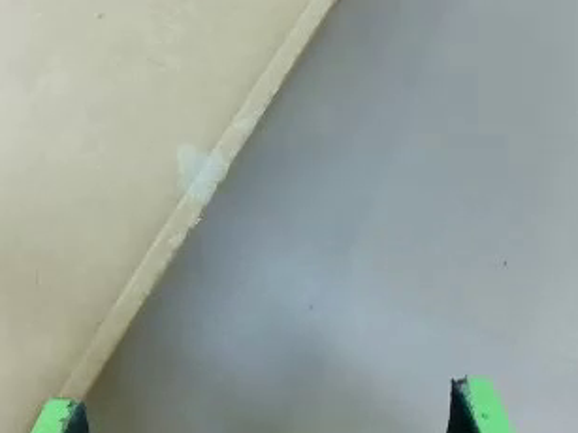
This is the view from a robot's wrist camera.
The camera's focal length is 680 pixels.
Operator: how about the spot at pixel (91, 59), is it farther than 8 cm from the camera
A. Yes
B. No
Robot: A.
Operator: how far away is the spot at pixel (428, 221) from the camera in this shot
A. 28 cm
B. 14 cm
C. 7 cm
D. 55 cm
Robot: A.
Operator: Estimate how far from the lens the spot at pixel (32, 221) is.
A. 26 cm
B. 14 cm
Robot: B.
Operator: does the spot at pixel (78, 364) exceed 30 cm in distance from the camera
A. No
B. Yes
Robot: A.
